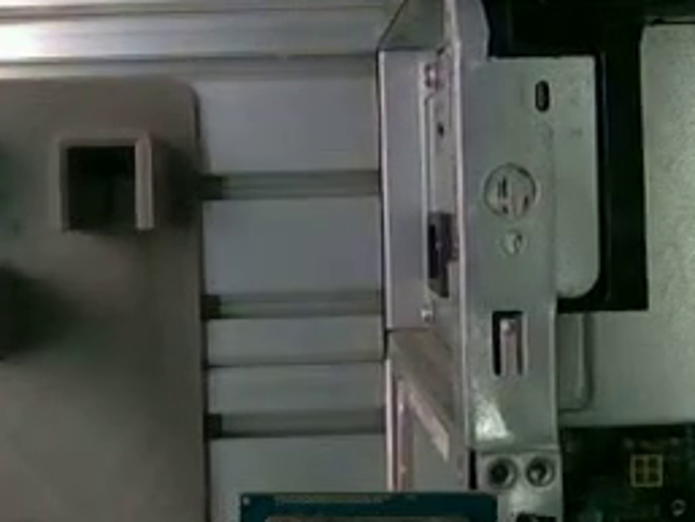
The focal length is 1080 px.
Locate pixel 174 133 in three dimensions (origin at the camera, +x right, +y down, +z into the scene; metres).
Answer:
(-0.057, -0.042, 0.351)

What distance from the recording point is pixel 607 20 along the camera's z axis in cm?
19.3

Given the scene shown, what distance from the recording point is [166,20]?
354 mm

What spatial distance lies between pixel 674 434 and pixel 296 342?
12.5 centimetres

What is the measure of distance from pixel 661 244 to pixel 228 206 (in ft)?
0.60

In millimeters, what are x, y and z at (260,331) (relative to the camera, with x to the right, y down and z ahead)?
(-29, 23, 362)

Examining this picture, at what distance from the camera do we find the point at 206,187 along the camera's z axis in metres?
0.36

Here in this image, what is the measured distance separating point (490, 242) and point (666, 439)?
0.609ft

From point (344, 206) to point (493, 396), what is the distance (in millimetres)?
175

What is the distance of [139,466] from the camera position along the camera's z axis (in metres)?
0.36

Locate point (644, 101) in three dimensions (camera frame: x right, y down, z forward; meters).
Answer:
(0.056, -0.030, 0.204)

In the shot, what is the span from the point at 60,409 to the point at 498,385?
0.665 feet

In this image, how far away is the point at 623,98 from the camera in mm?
192

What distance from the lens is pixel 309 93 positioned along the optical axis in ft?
1.17

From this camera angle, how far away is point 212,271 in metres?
0.36

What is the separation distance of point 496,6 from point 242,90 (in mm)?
177

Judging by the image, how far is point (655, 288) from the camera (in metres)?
0.21

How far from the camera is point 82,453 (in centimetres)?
35.4
